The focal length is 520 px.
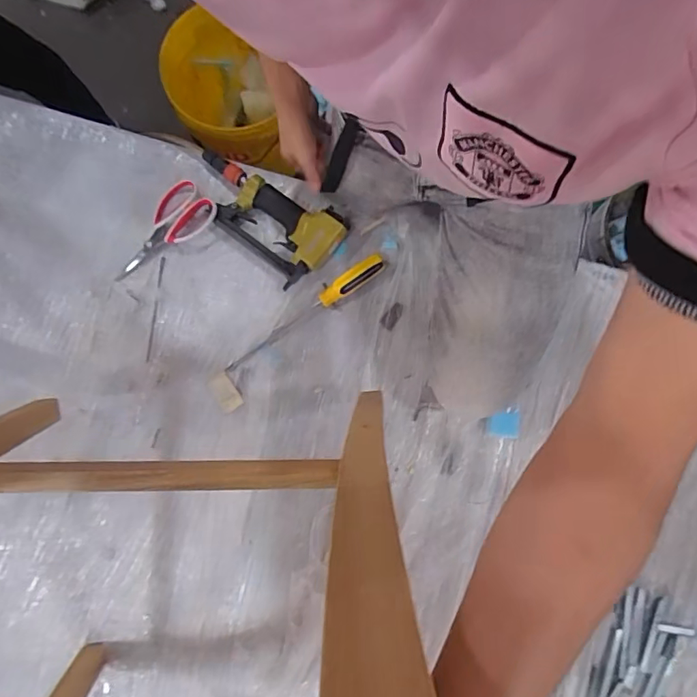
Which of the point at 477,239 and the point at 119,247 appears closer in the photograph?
the point at 477,239

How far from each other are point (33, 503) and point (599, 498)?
78.2 cm

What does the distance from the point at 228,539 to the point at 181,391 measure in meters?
0.230

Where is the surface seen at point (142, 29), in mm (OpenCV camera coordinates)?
(-612, -946, 1534)

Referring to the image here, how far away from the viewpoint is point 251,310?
80.3cm

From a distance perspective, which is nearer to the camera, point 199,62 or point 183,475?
point 183,475

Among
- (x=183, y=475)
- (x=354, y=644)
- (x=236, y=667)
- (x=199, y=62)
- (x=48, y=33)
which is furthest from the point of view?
(x=48, y=33)

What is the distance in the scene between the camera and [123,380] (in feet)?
2.586

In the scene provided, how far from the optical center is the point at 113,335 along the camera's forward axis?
797 mm

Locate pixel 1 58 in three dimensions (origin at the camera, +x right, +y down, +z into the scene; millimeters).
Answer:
(-622, -518, 925)

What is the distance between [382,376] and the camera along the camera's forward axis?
0.786 m

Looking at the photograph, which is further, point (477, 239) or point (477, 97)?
point (477, 239)

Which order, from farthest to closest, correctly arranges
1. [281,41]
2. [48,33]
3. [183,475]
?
[48,33] → [183,475] → [281,41]

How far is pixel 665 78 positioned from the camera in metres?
0.178

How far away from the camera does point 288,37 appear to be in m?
0.286

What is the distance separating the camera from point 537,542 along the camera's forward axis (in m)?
0.280

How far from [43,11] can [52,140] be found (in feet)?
3.533

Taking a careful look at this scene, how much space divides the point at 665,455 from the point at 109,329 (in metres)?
0.754

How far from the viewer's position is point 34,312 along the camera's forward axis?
80.6cm

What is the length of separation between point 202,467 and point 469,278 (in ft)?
1.259

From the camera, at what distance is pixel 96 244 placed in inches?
32.07

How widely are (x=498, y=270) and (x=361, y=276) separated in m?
0.237

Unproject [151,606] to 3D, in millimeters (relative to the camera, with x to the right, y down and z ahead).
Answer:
(-281, 369, 739)
